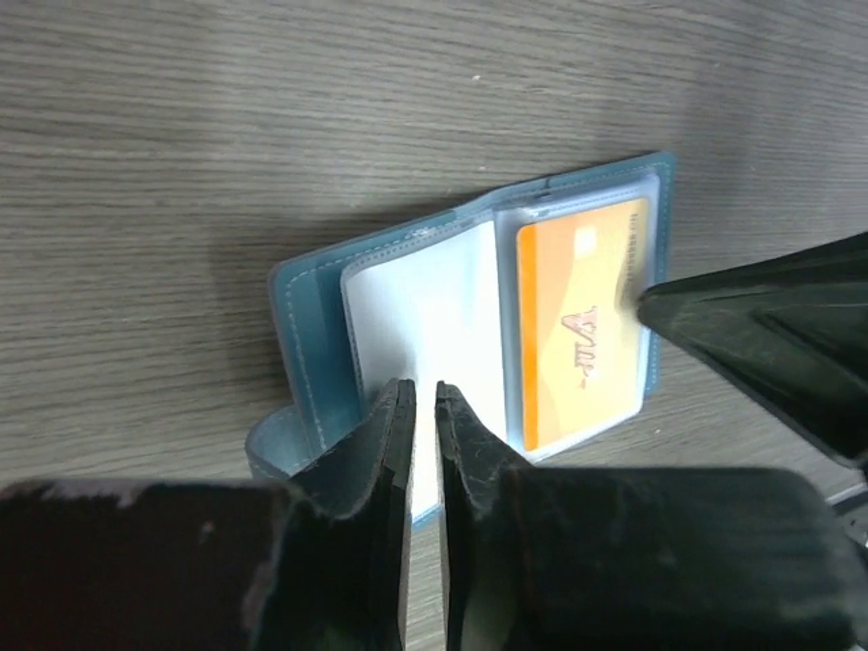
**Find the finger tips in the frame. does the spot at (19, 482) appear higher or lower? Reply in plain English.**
In the frame, the spot at (19, 482) appears lower than the finger tips.

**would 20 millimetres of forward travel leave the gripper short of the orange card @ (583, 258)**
yes

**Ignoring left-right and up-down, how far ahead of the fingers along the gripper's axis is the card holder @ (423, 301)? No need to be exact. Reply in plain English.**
Around 23 millimetres forward.

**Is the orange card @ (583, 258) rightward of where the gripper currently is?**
yes

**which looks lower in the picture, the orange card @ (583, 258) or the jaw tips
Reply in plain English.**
The jaw tips are lower in the picture.

